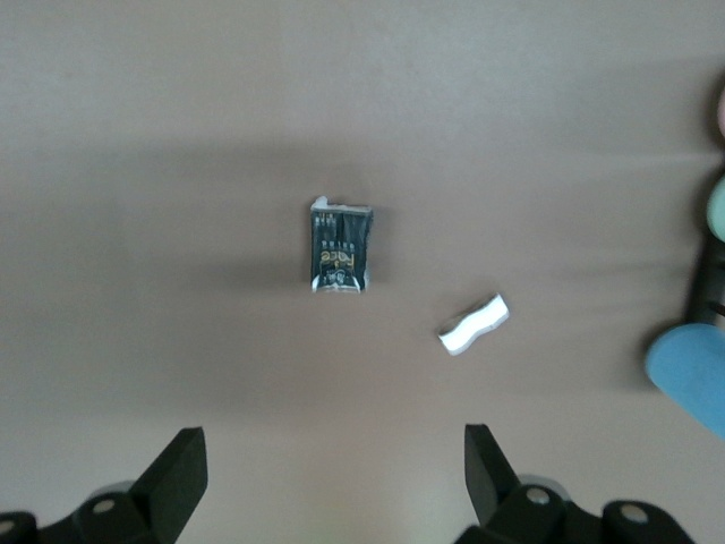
> the dark printed wrapper, width
Roughly is fine.
Roughly 2 inches.
> What does the dark printed wrapper measure lengthwise? Roughly is fine.
Roughly 3 inches at its longest.
> At what distance from the camera does the dark printed wrapper appear? Roughly is fine.
The depth is 15 inches.
